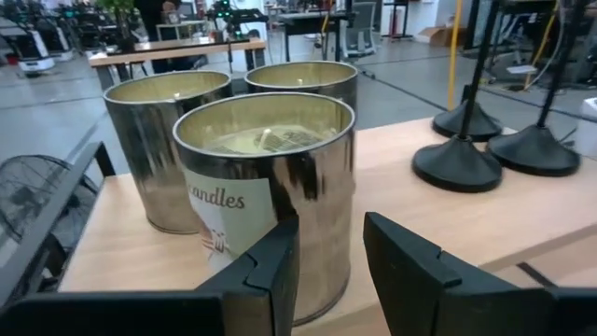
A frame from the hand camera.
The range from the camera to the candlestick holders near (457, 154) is 24.3 cm.
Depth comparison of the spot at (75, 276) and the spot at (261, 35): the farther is the spot at (261, 35).
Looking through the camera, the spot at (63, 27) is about 500.7 cm away.
